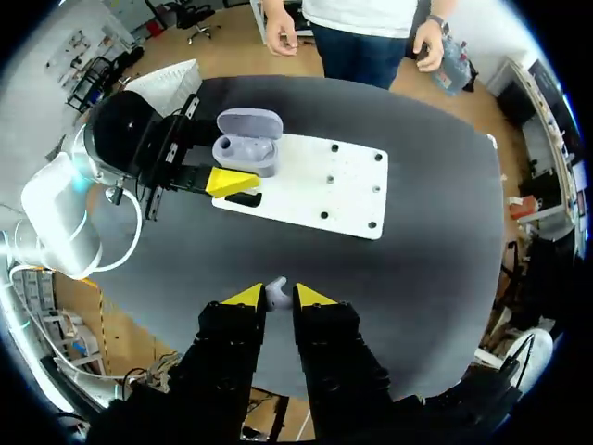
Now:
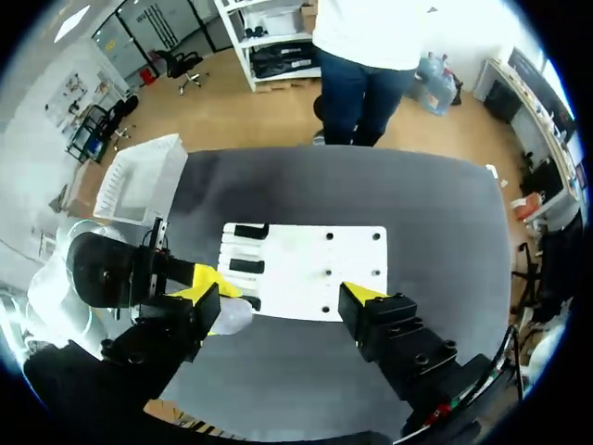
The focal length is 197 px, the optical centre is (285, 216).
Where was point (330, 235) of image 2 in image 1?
[335, 147]
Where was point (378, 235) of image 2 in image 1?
[380, 157]
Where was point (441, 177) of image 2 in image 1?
[442, 127]
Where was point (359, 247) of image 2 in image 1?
[362, 163]
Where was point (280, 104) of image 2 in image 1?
[291, 58]
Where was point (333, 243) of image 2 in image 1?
[337, 155]
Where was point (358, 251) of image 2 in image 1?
[360, 166]
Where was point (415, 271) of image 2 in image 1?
[414, 197]
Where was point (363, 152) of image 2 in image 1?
[371, 90]
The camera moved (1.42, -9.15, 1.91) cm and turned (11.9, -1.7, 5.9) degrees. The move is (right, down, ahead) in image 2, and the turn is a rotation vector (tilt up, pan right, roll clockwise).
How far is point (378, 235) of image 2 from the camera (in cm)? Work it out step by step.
Same point in image 1: (380, 157)
Lens distortion: too large to triangulate
Depth ~ 30.1 cm
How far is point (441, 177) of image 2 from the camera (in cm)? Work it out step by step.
Same point in image 1: (442, 127)
Lens distortion: too large to triangulate
Depth ~ 31.9 cm
